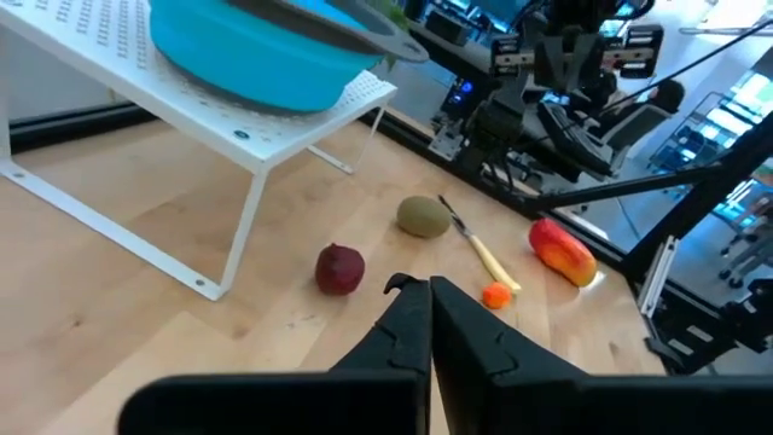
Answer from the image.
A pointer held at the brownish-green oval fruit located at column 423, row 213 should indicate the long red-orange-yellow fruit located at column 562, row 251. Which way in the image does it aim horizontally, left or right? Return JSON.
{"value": "right"}
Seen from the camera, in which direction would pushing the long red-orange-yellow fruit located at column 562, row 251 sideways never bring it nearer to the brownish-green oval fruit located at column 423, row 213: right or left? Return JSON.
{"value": "right"}
